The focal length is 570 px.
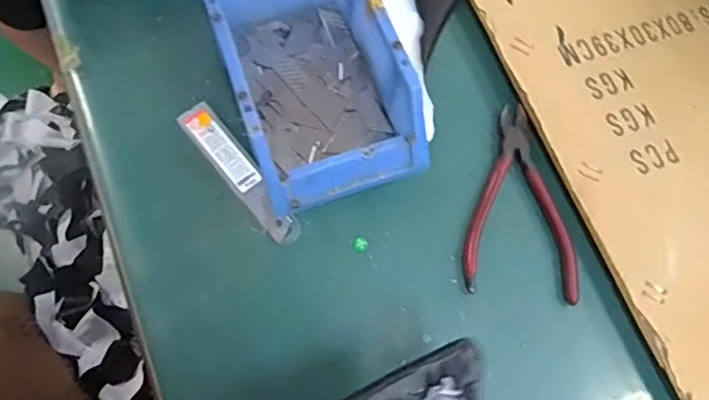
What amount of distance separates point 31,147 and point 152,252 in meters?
0.833

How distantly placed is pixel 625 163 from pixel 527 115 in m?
0.081

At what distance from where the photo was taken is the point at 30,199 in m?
1.018

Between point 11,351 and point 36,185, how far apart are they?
0.353 m

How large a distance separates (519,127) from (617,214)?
0.320 feet

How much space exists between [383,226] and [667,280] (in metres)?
0.206

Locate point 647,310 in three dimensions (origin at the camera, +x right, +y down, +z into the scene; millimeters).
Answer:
(205, 77, 402)

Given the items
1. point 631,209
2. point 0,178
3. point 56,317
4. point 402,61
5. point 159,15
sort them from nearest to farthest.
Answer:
point 402,61 < point 631,209 < point 159,15 < point 56,317 < point 0,178

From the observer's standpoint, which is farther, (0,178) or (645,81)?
(0,178)

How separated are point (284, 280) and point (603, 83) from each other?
0.296m

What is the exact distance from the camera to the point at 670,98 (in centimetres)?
46.5

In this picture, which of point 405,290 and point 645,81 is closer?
point 405,290

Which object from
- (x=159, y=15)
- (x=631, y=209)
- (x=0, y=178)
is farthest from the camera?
(x=0, y=178)

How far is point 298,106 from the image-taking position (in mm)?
449

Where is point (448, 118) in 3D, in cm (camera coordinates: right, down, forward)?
(7.5, -6.5, 45.7)

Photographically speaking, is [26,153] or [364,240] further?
[26,153]

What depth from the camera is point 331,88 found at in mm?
456

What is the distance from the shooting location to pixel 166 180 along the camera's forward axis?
1.419 feet

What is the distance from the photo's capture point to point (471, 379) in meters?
0.287

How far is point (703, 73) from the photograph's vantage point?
18.81 inches

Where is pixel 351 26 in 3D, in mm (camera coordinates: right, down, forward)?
(-3, -140, 466)

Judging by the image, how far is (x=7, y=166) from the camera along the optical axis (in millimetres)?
1088

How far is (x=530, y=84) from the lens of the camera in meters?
0.455
